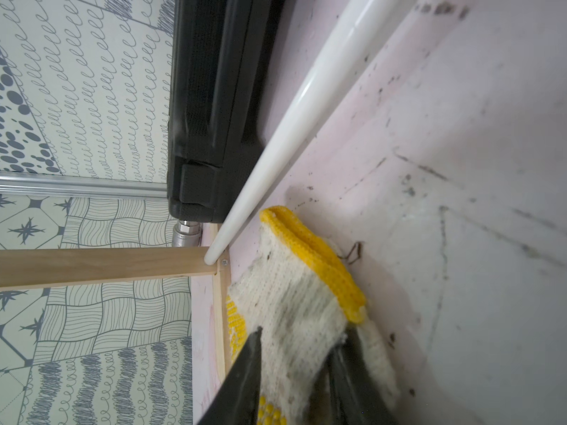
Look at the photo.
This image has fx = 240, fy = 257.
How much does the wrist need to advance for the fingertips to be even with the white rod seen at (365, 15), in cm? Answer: Around 2.1 centimetres
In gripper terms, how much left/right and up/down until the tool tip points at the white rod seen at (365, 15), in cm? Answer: 2.0 centimetres to the right, 10.3 centimetres up
